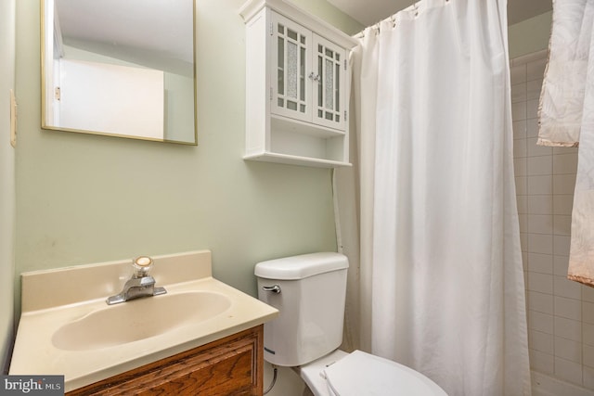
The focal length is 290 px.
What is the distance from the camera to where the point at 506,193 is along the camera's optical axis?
44.8 inches

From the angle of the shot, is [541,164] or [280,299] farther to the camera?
[541,164]

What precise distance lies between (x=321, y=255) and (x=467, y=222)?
653 mm

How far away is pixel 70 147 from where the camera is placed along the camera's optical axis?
35.5 inches

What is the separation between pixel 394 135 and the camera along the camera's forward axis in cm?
137

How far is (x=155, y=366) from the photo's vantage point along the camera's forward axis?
2.10 ft

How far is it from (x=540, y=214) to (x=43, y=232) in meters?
2.50

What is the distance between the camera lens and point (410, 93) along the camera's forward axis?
53.5 inches

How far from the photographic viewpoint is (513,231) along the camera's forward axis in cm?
113

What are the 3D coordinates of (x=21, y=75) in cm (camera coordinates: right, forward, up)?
(-79, 83, 35)

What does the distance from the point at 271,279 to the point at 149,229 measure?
1.68ft

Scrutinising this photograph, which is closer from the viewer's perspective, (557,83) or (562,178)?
(557,83)

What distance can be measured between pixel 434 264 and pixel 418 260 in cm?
7

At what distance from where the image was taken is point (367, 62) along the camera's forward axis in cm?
152

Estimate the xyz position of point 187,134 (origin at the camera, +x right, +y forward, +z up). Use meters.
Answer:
(-0.43, 1.11, 0.25)

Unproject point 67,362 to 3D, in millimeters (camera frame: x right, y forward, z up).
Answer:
(-465, 582, -333)

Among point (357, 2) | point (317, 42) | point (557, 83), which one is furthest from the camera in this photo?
point (357, 2)

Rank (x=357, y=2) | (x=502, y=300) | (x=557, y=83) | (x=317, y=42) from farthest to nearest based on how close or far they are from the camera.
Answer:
(x=357, y=2) > (x=317, y=42) > (x=502, y=300) > (x=557, y=83)

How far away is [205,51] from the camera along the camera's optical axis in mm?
1168

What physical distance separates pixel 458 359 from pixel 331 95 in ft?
4.33

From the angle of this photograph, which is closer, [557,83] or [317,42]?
[557,83]

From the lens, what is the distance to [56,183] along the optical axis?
0.88m

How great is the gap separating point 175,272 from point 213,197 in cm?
32
